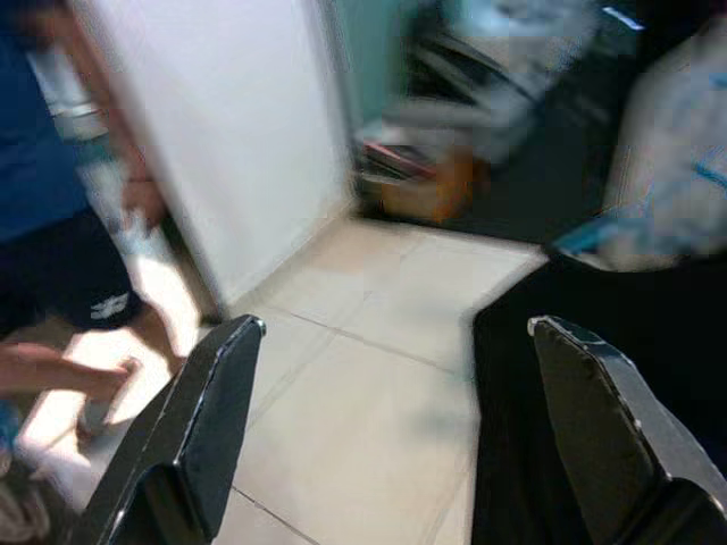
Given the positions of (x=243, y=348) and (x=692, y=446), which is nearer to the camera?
(x=692, y=446)

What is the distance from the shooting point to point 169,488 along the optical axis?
6.7 centimetres

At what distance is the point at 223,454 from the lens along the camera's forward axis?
82 mm

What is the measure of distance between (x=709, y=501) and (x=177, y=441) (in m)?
0.076

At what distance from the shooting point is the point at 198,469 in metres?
0.072

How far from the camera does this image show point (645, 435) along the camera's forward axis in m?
0.069

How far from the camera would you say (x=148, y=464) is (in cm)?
6.6

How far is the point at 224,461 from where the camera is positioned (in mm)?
82

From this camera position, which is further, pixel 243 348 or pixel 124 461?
pixel 243 348

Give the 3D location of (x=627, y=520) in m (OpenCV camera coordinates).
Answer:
(0.043, 0.041, 0.076)

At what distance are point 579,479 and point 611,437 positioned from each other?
0.013 meters

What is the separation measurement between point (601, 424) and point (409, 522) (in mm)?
932

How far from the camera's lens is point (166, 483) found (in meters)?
0.067

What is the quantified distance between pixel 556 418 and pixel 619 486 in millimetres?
23

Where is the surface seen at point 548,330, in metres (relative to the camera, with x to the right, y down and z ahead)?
(0.041, 0.013, 0.103)

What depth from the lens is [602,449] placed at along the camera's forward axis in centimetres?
7.8

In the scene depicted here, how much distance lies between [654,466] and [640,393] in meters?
0.012

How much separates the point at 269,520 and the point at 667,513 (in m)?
1.012

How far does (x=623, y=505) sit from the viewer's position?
0.071 metres

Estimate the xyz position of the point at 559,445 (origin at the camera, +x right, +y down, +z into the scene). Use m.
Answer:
(0.040, 0.036, 0.094)
